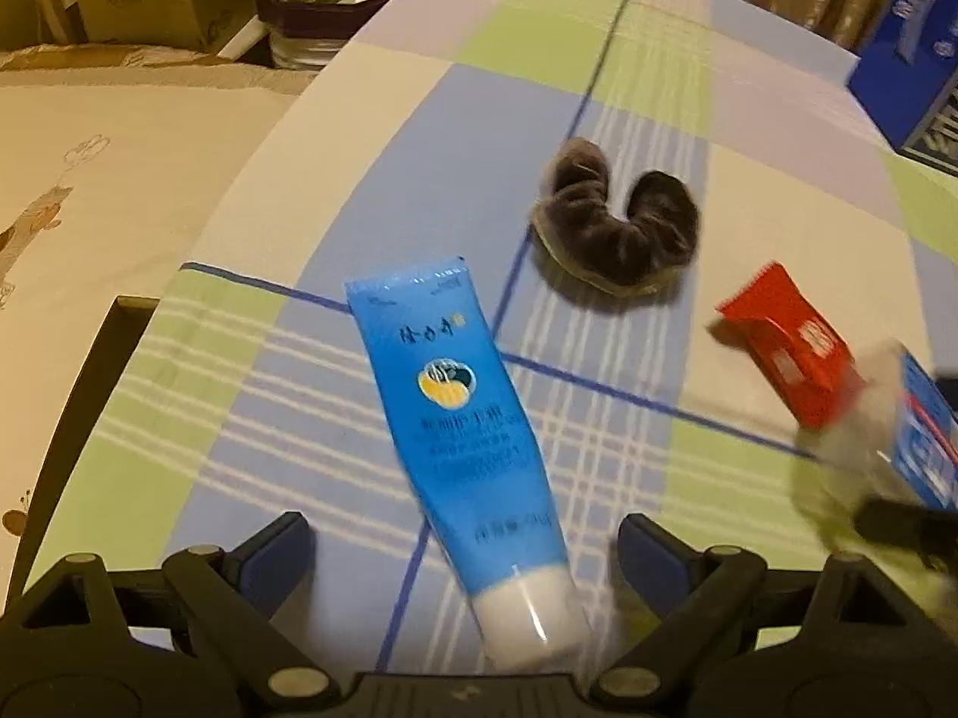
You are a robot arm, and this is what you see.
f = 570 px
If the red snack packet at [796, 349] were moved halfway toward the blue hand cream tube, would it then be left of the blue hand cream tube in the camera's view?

No

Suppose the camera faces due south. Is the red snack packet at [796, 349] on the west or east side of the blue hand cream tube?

West

